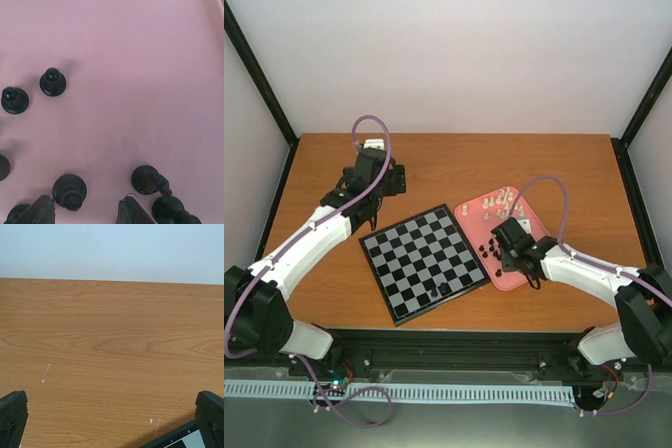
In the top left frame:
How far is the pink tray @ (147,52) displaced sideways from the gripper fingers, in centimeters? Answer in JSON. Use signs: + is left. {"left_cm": -3.7}
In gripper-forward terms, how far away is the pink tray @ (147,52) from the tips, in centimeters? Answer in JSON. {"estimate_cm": 9.1}
